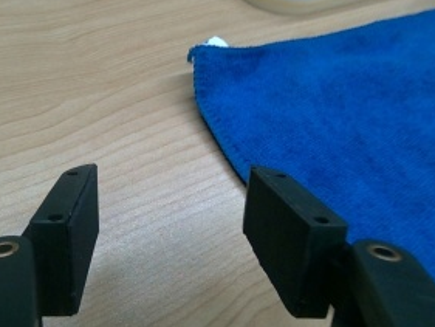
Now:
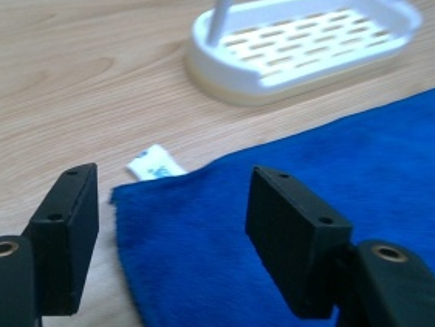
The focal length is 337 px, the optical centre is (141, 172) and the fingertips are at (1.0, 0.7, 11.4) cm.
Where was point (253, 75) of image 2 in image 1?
out of view
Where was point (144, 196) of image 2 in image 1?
[215, 56]
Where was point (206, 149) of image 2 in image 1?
[258, 43]
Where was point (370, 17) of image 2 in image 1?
out of view
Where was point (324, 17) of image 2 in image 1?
out of view
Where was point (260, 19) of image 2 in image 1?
out of view
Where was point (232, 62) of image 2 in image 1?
out of view
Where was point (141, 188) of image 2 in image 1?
[212, 51]
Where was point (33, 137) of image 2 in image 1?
[110, 32]
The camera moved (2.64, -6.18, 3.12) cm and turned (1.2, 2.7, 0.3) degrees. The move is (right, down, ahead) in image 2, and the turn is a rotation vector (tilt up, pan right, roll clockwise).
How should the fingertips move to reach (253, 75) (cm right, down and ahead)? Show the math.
In image 1: out of view, so can't triangulate
Depth by eye ~ 18.1 cm
Right of the camera = (x - centre x) * depth / focal length = (253 - 141) * 18.1 / 337 = 6.0 cm
Down from the camera = (y - centre y) * depth / focal length = (75 - 172) * 18.1 / 337 = -5.2 cm
From the fingertips = (right, down, depth) - fingertips = (6.0, -5.2, 18.1) - (1.0, 0.7, 11.4) = (5.0, -5.9, 6.7) cm
Between the fingers? no
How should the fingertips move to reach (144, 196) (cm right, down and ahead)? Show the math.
In image 1: (215, 56)
Lens distortion: small
Without the rotation = (215, 56) rotated by (-1.2, -2.7, -0.3) degrees = (197, 65)
Shift in y = 65 - 196 = -131 px
Pixels from centre = 65 - 172 = -107 px
Depth = (focal length * move down - pixels from centre * move ahead) / shift = (337 * (-6.18) - (-107) * 3.12) / (-131) = (-2082.66 - (-333.84)) / (-131) = -1748.82 / (-131) = 13.3 cm
Right of the camera = (x - centre x) * depth / focal length = (144 - 141) * 13.3 / 337 = 0.1 cm
Down from the camera = (y - centre y) * depth / focal length = (196 - 172) * 13.3 / 337 = 0.9 cm
From the fingertips = (right, down, depth) - fingertips = (0.1, 0.9, 13.3) - (1.0, 0.7, 11.4) = (-0.9, 0.2, 1.9) cm
Between the fingers? no
